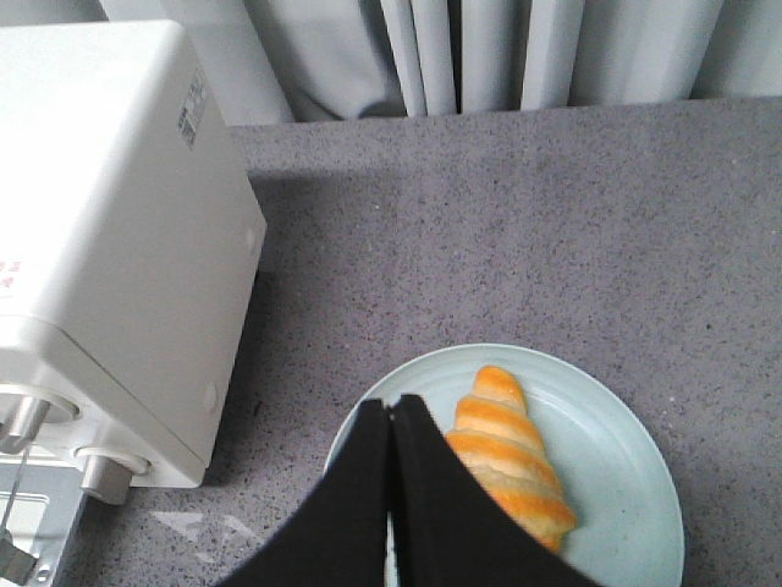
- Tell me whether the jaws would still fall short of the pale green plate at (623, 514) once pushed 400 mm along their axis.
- Nope
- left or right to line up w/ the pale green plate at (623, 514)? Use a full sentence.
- The side of the gripper that the pale green plate at (623, 514) is on is the right.
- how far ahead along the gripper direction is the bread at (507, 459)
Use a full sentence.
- Depth-wise, along the approach, the bread at (507, 459) lies in front of the fingers by 17.3 cm.
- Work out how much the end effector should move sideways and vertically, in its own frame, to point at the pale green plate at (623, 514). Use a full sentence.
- The in-plane displacement from the gripper axis to the pale green plate at (623, 514) amounts to 13.3 cm right and 17.6 cm down.
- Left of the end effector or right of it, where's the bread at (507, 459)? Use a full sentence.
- To reach the bread at (507, 459), the hand has to go right.
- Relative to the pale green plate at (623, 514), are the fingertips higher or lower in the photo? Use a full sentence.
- The fingertips are higher in the photo.
